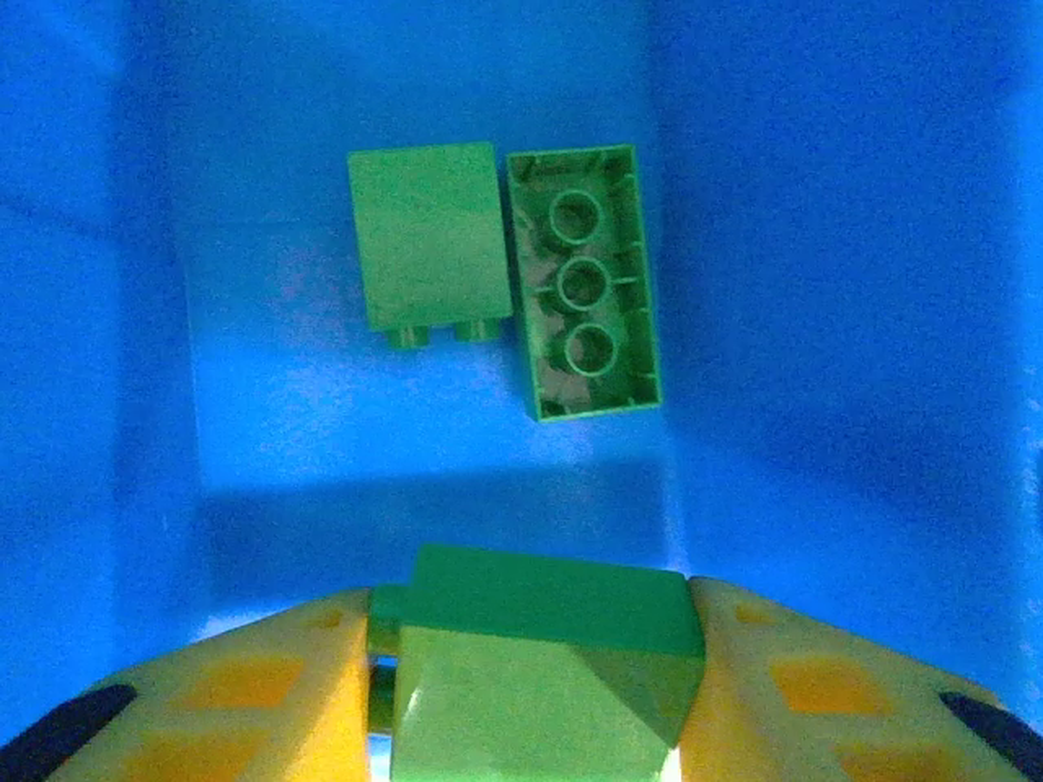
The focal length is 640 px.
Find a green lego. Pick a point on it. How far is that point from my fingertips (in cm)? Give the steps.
Where the fingertips would meet: pixel (530, 623), depth ≈ 9.3 cm
Green lego: pixel (546, 652), depth ≈ 7.4 cm
Forward = object depth - fingertip depth = 7.4 - 9.3 = -1.9 cm
Right of the fingertips ≈ 0.2 cm
Down from the fingertips ≈ -0.3 cm
Straight-line distance = √(forward² + right² + down²) = √((-1.9)² + 0.2² + (-0.3)²) = 1.9 cm
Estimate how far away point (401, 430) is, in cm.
16.9
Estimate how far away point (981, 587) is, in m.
0.078
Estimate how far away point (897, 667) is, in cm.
6.6
